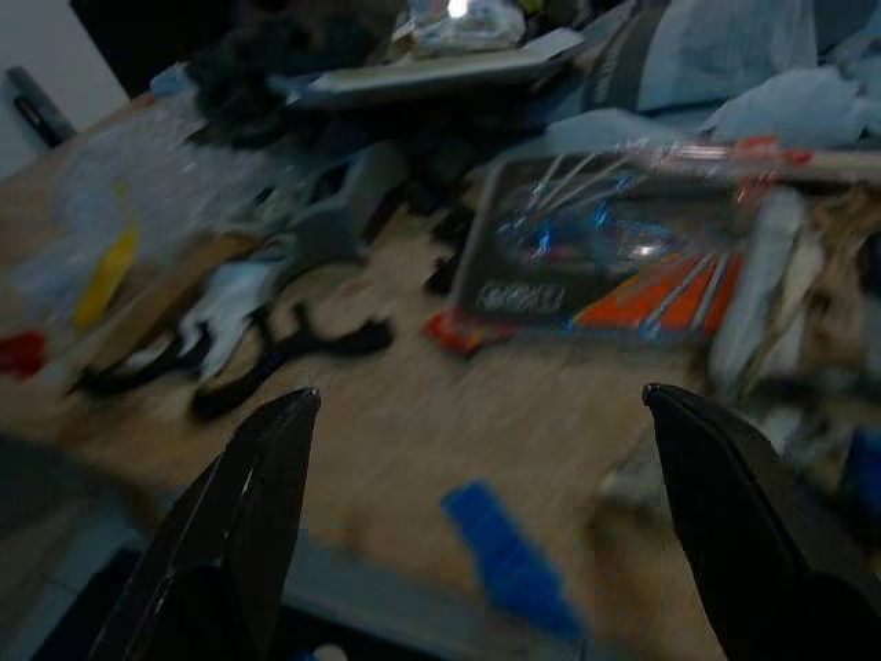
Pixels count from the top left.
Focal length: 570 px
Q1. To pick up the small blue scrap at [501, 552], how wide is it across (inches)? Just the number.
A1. 0.7

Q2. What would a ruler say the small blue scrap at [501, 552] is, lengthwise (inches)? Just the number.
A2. 1.9

